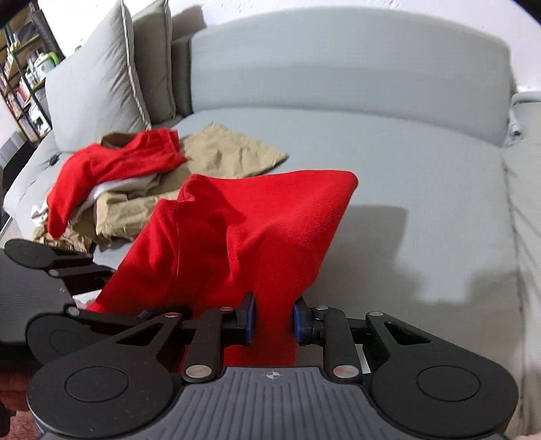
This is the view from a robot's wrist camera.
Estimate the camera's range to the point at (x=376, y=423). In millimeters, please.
About 38 millimeters
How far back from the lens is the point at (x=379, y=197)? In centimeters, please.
About 31.9 centimeters
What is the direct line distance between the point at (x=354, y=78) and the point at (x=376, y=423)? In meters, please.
About 0.591 meters
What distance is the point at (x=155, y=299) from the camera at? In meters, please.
About 0.144 meters
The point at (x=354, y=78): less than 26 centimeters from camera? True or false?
False
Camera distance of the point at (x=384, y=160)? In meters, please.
About 0.366 meters
